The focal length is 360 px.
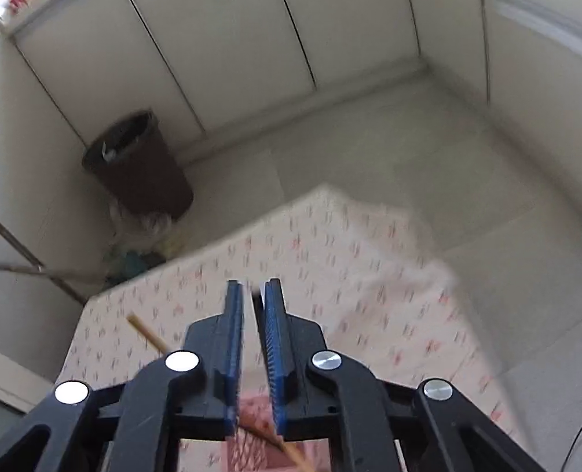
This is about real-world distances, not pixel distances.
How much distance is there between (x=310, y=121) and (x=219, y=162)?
343mm

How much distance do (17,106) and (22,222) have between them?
0.357 m

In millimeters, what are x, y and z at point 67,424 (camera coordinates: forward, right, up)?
(48, -38, -35)

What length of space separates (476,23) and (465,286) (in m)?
0.628

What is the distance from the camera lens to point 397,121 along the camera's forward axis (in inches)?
40.60

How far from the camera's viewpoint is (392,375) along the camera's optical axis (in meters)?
0.355

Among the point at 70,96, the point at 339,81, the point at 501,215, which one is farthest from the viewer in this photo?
the point at 339,81

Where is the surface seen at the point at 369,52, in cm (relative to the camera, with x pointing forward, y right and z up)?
(105.6, 27.6, 59.8)

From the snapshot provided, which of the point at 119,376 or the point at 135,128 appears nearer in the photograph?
the point at 119,376

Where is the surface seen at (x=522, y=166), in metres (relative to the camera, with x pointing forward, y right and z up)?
(0.773, 0.605, 0.163)

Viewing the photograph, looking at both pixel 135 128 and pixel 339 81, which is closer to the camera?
pixel 135 128

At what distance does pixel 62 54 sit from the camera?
2.669 feet

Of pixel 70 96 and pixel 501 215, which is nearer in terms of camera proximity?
pixel 501 215

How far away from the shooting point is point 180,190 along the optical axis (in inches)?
40.33

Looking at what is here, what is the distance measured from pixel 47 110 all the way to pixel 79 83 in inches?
5.36

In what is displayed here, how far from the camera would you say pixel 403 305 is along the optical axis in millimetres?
404

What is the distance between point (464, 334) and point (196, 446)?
0.329 m

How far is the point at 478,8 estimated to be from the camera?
641 millimetres

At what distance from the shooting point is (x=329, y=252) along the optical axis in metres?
0.476

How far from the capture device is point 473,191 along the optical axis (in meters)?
0.783

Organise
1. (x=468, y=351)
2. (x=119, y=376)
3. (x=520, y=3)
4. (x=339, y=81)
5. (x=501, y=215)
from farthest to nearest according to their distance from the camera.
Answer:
(x=339, y=81) > (x=501, y=215) > (x=520, y=3) > (x=119, y=376) > (x=468, y=351)

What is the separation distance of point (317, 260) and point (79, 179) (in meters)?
0.884

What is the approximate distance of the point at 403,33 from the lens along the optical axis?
1.015m
